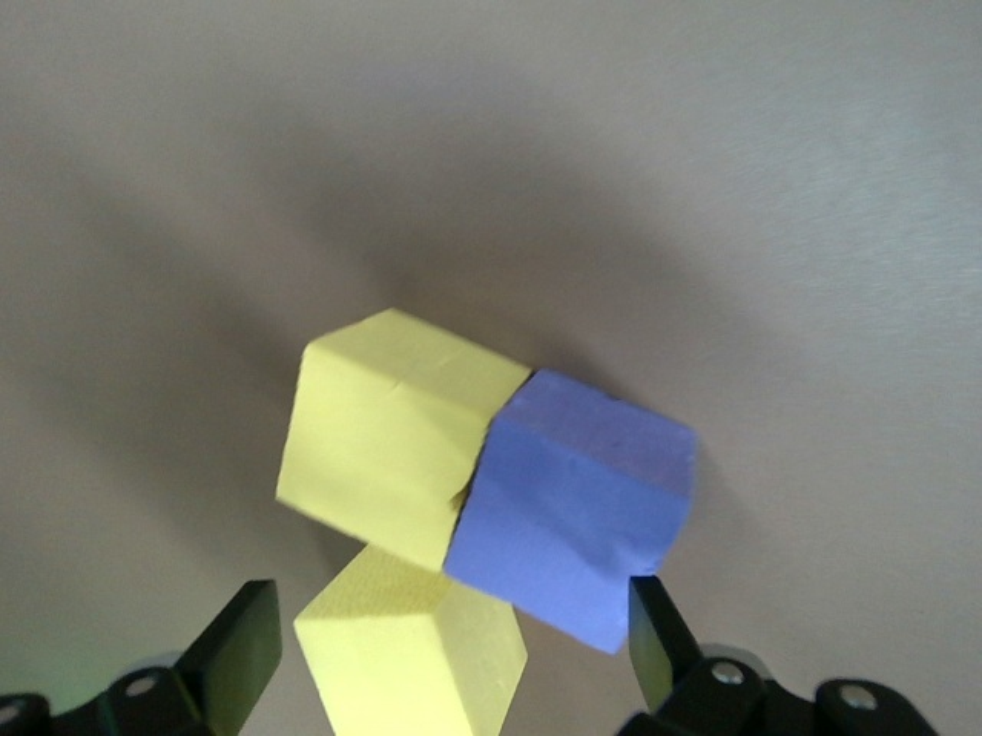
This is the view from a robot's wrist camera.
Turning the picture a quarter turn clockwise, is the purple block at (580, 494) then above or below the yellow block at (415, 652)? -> Below
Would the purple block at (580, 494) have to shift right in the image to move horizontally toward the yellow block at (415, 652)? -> No
